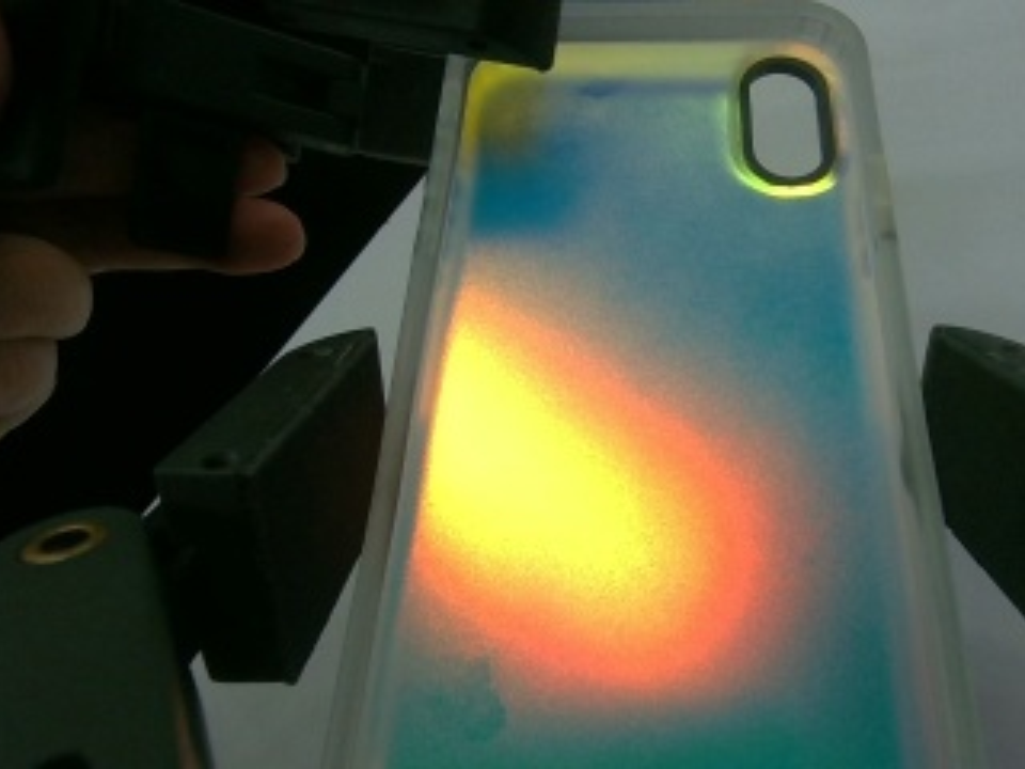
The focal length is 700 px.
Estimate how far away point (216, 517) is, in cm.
6.5
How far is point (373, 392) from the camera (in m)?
0.089
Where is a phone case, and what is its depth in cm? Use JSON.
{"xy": [651, 600], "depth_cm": 7.7}
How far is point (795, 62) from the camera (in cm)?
11.0
